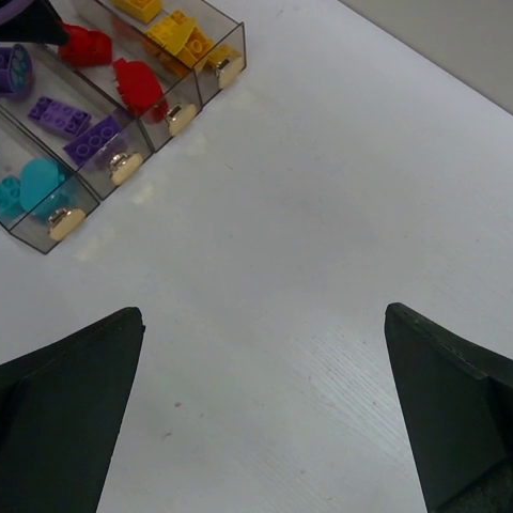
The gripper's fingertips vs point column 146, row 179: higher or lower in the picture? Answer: The gripper's fingertips are lower in the picture.
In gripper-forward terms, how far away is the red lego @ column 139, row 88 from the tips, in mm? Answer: 358mm.
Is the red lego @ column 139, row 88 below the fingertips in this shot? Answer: No.
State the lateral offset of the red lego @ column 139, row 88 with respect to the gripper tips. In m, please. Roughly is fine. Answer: 0.14m left to line up with the red lego @ column 139, row 88.
